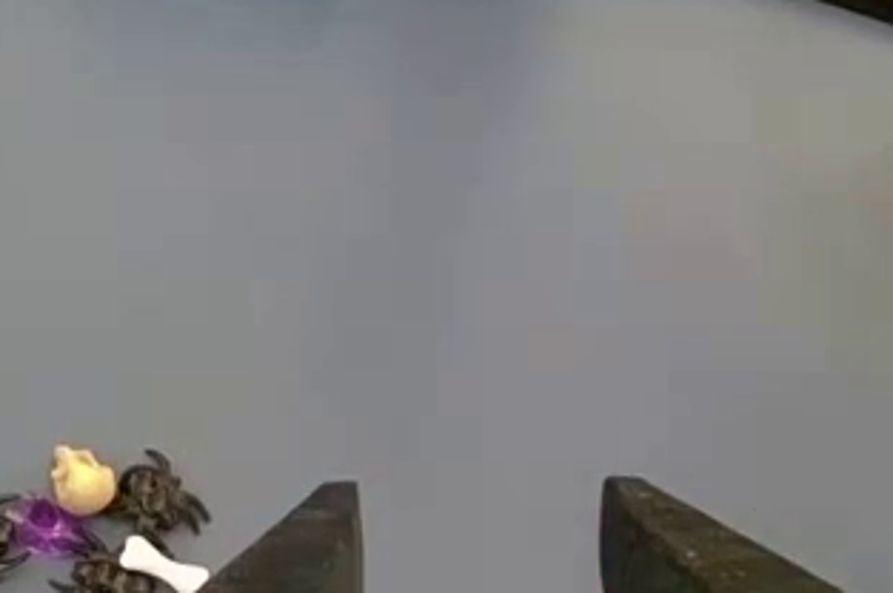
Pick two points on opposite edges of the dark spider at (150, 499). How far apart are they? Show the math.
Real size ≈ 2.2 cm
Endpoints: (125, 470), (173, 526)
Size in pixels = √((173 − 125)² + (526 − 470)²) = 74 px
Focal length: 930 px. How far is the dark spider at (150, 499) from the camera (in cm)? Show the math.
Distance from the camera = focal length × real size ÷ size in pixels = 930 × 2.2 ÷ 74 = 27.6 cm
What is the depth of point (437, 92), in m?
0.392
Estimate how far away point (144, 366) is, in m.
0.292
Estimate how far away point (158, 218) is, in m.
0.323
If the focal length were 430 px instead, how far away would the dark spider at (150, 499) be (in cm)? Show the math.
Distance from the camera = focal length × real size ÷ size in pixels = 430 × 2.2 ÷ 74 = 12.8 cm
